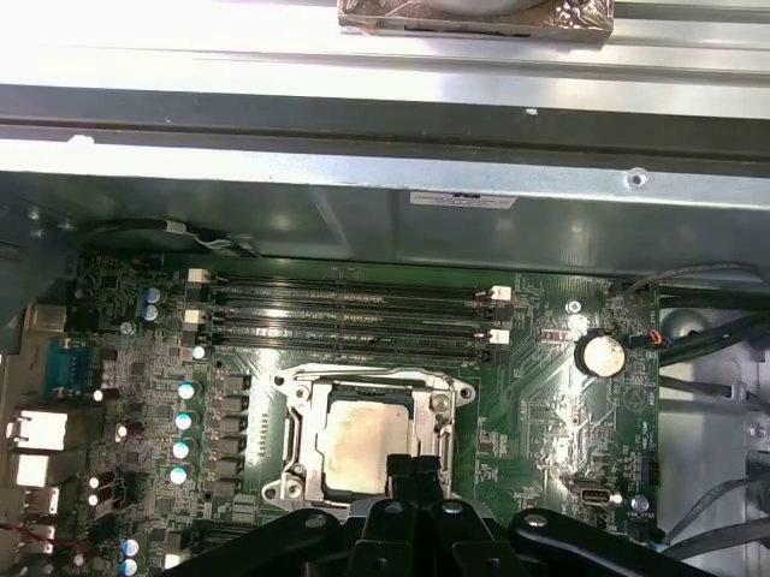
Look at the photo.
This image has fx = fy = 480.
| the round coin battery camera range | 23.3 cm |
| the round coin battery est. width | 2.4 cm |
